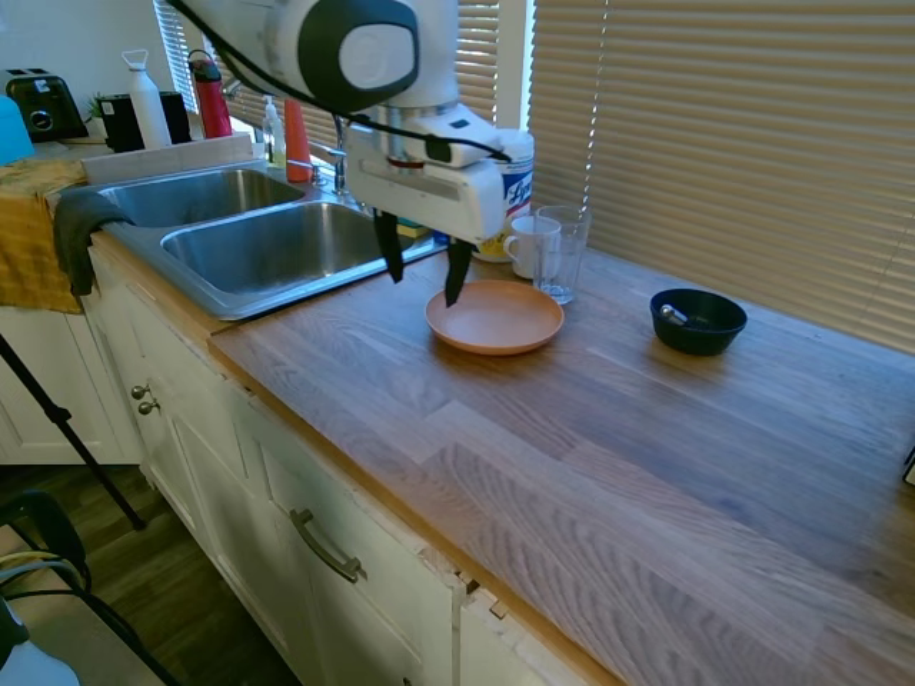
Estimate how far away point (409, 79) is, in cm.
46.2
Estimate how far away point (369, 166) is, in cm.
60.5
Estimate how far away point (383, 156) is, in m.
0.579
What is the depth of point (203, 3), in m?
0.447
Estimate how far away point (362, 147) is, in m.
0.594
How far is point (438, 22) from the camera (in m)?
0.473
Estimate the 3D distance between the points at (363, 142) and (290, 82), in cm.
15.2
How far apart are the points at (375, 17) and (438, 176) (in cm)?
15.4
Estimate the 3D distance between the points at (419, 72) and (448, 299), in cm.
24.2
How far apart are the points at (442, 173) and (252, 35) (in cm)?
19.0
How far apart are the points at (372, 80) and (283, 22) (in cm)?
7.4
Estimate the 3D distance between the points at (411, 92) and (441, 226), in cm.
13.1
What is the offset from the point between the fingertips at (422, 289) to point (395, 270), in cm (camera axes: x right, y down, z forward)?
-3.4, -2.4, 1.1
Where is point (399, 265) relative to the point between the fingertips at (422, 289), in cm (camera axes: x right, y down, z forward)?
-2.9, -3.1, 1.3
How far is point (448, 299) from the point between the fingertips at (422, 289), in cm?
5.0
